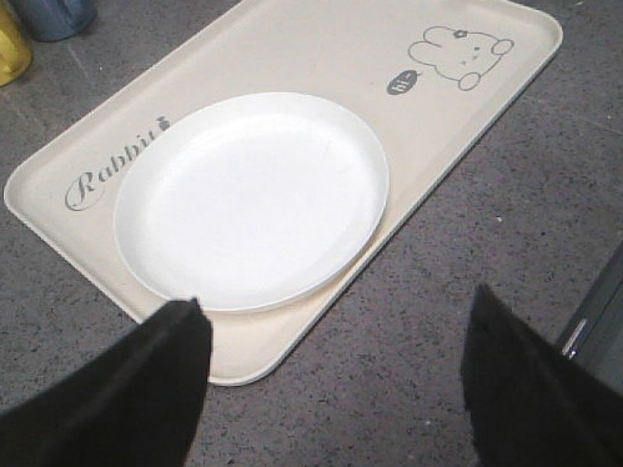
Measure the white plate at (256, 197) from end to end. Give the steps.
Real size ≈ 18.2 cm
Edge pixels: (117, 247), (385, 158)
Apparent size = √((385 - 117)² + (247 - 158)²) = 282 px
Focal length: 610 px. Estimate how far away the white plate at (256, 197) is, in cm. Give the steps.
Depth = focal length × real size / apparent size = 610 × 18.2 / 282 = 39.4 cm
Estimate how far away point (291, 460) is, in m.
0.314
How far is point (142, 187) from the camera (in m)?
0.426
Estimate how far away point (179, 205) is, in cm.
42.4
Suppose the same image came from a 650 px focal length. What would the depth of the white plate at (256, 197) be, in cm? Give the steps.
Depth = focal length × real size / apparent size = 650 × 18.2 / 282 = 42.0 cm
